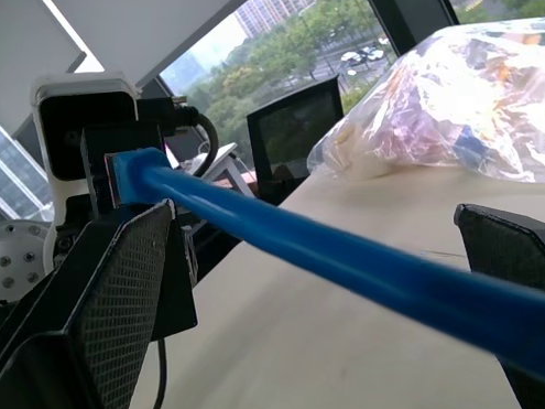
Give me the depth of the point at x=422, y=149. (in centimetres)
About 42.9 cm.
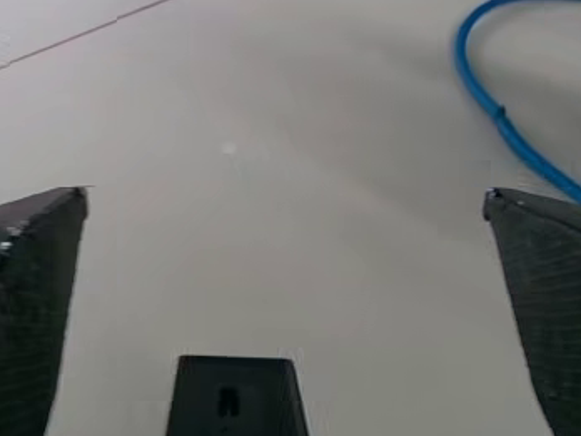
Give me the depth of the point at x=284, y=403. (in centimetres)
About 11.6 cm.
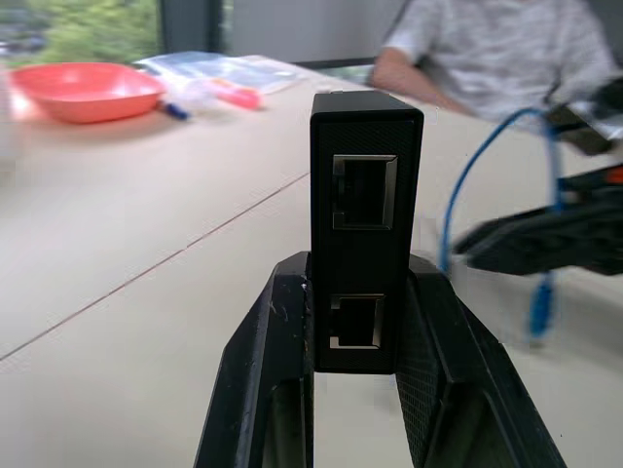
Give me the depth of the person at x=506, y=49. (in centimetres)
About 83.6 cm.
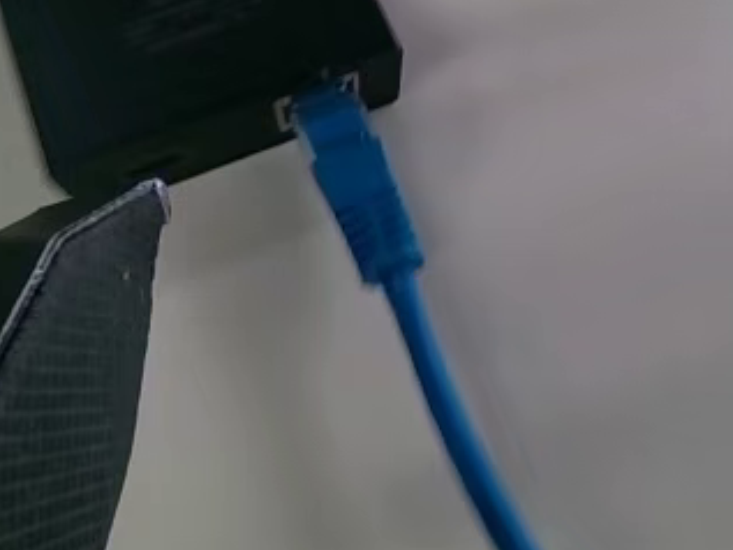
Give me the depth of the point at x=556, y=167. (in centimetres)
About 14.8 cm.
